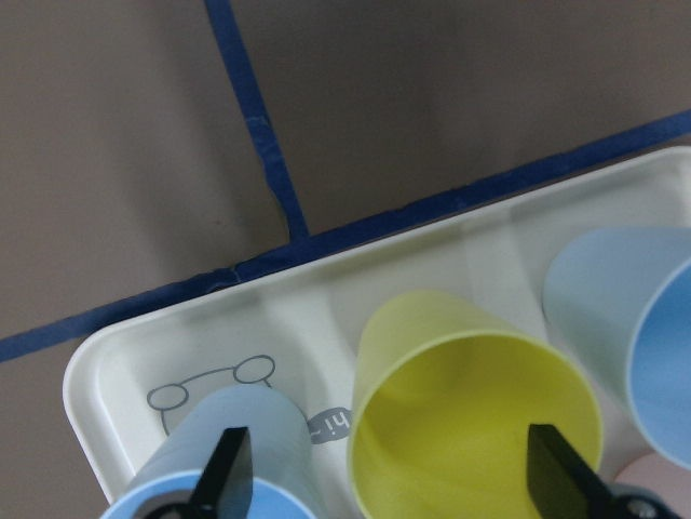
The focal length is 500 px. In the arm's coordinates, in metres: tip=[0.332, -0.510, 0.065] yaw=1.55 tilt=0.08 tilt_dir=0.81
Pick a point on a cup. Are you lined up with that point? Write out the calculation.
Cup: at (451, 383)
Going straight down, the gripper lands at: (368, 364)
Gap right in the image ≈ 0.036 m
Gap up in the image ≈ -0.006 m
Image right, in the arm's axes = (cos(yaw), sin(yaw)) = (cos(1.55), sin(1.55)) = (0.021, 1.000)
Image up, in the arm's axes = (-sin(yaw), cos(yaw)) = (-1.000, 0.021)
Move = gap right × image right + gap up × image up = 0.036 × (0.021, 1.000) + (-0.006) × (-1.000, 0.021) = (0.007, 0.036) m
New position = tip + move = (0.332, -0.510) + (0.007, 0.036) = (0.339, -0.474) m
Length of the move = √(0.007² + 0.036²) = 0.037 m
Lined up (within 0.02 m)? 0.037 ≥ 0.02, so no
